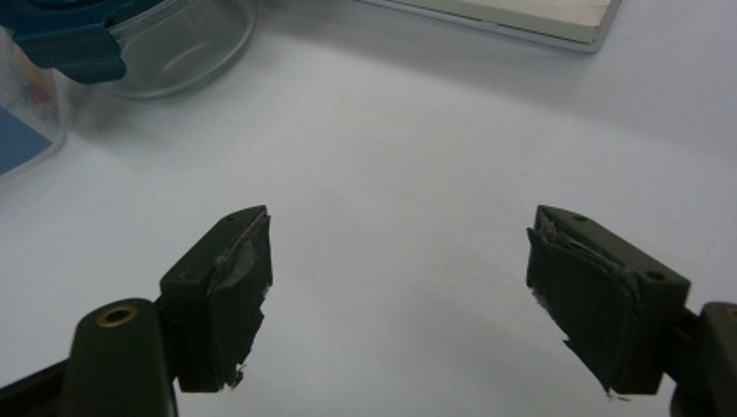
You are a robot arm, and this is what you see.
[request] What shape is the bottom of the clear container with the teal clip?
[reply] Rounded
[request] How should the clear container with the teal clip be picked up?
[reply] Grip it gently but firmly by its sides, and don't pull on the clip.
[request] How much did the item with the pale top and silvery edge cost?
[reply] I can't tell its price from the photo.
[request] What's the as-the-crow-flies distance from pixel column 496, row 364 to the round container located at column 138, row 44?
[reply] 22.3 cm
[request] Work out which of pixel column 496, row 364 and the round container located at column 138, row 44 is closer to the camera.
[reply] pixel column 496, row 364
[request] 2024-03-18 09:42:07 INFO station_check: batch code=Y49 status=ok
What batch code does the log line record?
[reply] The log line records batch code Y49.
